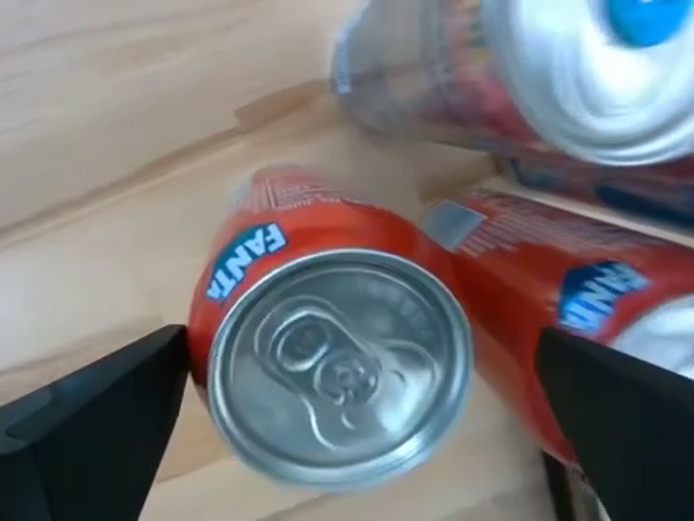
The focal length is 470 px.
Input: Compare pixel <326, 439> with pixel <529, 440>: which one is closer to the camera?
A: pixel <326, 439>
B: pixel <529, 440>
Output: A
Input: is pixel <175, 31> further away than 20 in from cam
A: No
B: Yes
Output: A
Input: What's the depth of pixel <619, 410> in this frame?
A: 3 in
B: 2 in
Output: A
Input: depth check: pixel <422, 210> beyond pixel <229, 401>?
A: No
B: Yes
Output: B
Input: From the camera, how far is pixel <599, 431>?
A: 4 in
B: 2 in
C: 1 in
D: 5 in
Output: A
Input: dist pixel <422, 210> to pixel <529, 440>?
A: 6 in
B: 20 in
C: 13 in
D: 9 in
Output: A
